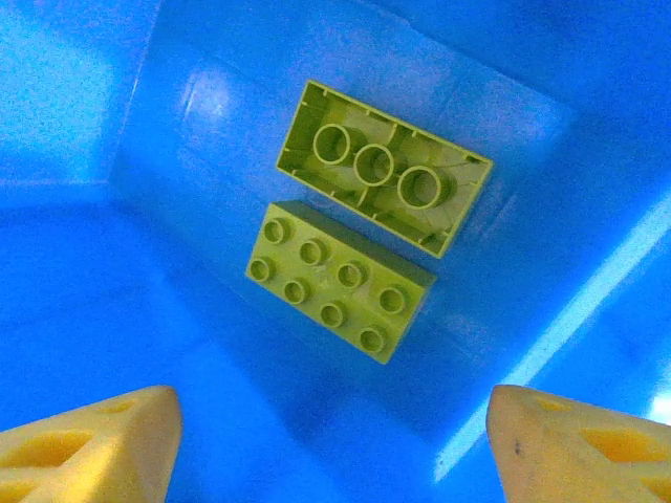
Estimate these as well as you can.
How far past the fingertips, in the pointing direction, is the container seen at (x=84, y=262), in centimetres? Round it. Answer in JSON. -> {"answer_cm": 8}
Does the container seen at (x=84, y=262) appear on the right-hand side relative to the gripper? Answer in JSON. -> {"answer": false}
